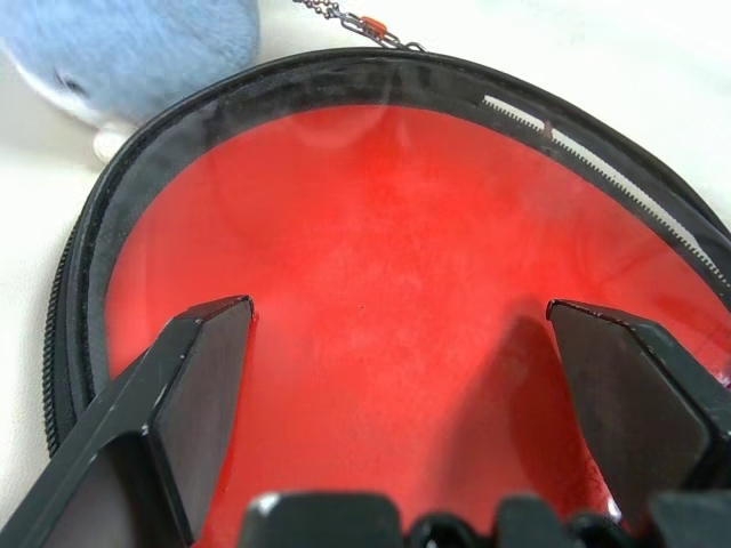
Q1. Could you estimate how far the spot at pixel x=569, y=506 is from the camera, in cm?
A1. 9.1 centimetres

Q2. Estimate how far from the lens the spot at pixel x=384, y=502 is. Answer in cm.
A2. 5.6 centimetres

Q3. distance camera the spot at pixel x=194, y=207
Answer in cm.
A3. 11.3 centimetres

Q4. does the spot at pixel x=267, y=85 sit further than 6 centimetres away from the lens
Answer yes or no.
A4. yes

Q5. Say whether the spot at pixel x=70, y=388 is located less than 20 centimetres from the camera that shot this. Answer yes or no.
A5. yes

